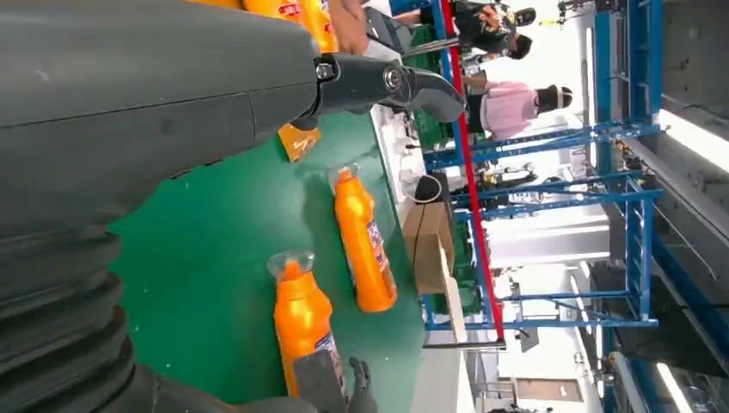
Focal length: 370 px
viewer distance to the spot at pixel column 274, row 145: 526 mm.
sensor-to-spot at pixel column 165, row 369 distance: 323 mm.
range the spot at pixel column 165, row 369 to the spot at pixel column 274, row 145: 312 mm.
